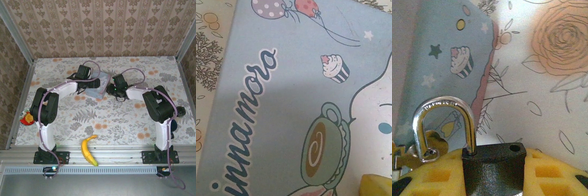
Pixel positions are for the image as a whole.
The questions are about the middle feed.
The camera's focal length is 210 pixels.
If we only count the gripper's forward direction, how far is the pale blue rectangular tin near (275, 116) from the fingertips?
The along-axis distance from the fingertips to the pale blue rectangular tin near (275, 116) works out to 0.3in.
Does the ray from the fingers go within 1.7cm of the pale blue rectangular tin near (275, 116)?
No
